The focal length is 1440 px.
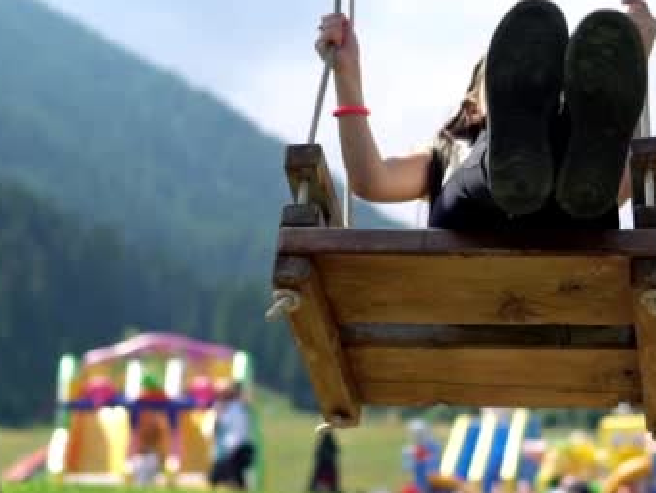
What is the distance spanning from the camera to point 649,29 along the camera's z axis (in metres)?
4.80

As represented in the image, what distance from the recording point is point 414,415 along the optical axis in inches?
3042

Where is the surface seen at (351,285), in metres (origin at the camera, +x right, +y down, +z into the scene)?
(0.07, 0.13, 4.62)

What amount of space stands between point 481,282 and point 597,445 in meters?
25.8

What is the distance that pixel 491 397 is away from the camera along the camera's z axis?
17.7 feet

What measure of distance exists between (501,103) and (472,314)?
2.91 feet

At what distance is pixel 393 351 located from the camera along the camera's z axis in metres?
5.11

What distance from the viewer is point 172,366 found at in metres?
24.2

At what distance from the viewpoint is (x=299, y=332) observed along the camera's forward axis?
4.75 m

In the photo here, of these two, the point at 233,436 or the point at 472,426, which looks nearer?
the point at 233,436

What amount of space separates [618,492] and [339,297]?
21095 millimetres

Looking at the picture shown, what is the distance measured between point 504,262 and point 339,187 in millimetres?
1087

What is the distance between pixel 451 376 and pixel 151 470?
17235 millimetres

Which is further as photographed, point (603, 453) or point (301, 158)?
point (603, 453)

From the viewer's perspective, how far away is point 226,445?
64.4ft

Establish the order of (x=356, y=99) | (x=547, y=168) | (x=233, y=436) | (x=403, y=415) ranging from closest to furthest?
(x=547, y=168)
(x=356, y=99)
(x=233, y=436)
(x=403, y=415)

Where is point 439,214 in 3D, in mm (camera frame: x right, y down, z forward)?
(355, -101, 4582)

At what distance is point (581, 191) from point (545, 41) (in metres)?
0.45

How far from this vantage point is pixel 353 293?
184 inches

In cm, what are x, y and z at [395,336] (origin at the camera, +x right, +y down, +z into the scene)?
(24, 31, 506)

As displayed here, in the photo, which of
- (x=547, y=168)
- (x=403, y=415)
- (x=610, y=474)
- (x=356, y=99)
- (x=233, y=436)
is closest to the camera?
(x=547, y=168)

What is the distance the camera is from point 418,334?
5029 mm

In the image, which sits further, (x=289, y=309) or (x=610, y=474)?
(x=610, y=474)
